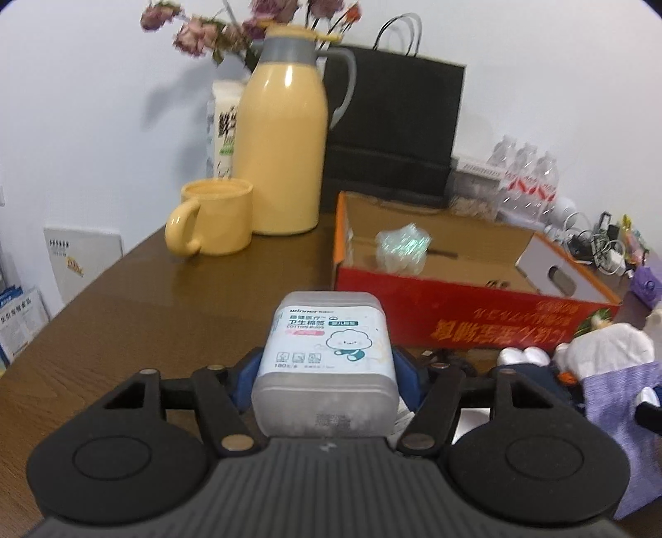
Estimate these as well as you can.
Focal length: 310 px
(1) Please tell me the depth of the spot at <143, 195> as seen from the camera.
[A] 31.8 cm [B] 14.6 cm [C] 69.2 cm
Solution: C
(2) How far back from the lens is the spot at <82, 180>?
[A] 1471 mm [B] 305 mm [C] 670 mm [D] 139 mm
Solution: C
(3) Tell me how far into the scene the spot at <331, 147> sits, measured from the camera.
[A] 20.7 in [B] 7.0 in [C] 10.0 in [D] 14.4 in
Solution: A
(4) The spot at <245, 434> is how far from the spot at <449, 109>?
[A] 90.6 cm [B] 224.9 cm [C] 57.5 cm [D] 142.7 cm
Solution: C
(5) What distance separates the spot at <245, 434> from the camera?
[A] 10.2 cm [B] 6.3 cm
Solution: B
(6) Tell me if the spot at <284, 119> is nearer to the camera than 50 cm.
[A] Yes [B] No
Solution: A
